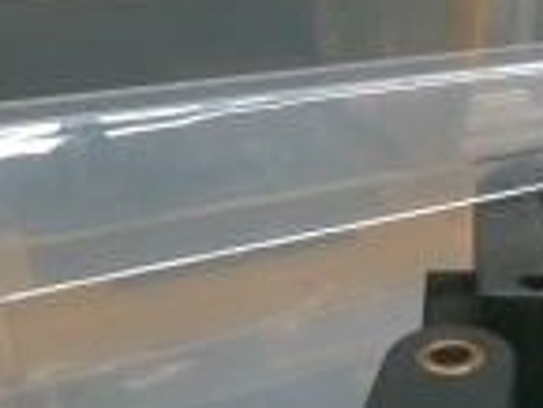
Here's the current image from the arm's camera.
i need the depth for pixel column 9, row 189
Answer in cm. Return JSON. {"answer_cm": 8}
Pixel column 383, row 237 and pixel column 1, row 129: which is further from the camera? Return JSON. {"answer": "pixel column 383, row 237"}
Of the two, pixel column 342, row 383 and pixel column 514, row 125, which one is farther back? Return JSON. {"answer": "pixel column 342, row 383"}
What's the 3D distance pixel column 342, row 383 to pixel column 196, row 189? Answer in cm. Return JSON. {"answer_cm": 6}
